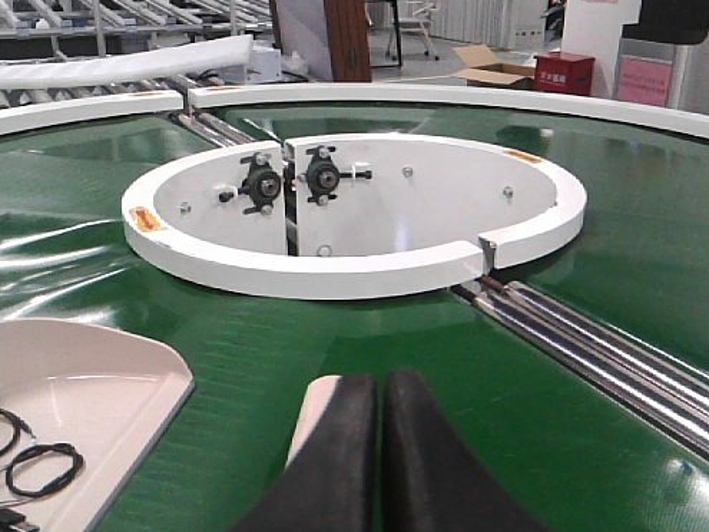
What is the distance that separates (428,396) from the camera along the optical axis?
113mm

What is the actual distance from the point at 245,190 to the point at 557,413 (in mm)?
723

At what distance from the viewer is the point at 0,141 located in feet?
4.44

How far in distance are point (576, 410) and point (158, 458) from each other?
0.32 m

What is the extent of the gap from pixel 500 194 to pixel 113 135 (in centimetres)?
75.9

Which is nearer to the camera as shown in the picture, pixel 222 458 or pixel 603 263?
pixel 222 458

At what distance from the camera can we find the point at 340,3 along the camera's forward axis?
6.793ft

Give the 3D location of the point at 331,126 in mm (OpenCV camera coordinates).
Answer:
(-49, -298, 1514)

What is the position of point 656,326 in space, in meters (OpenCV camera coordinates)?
(0.301, 0.060, 0.703)

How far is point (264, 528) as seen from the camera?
3.08 inches

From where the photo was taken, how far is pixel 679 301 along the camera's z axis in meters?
0.75

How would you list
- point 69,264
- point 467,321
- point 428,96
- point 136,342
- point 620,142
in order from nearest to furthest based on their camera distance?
point 136,342 < point 467,321 < point 69,264 < point 620,142 < point 428,96

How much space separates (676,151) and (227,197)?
83.6 centimetres

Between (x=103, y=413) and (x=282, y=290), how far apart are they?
228mm

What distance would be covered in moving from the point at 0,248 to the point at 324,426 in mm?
885

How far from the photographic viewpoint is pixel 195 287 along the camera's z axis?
77.1 centimetres

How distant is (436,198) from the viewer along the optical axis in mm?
1239

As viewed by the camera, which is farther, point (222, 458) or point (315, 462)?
point (222, 458)

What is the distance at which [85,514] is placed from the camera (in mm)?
454

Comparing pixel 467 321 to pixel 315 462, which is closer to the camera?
pixel 315 462

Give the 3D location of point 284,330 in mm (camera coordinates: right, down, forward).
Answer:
(-68, 62, 689)

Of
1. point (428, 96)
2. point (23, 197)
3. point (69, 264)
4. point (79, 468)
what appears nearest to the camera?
point (79, 468)

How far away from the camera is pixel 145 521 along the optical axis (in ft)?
1.51
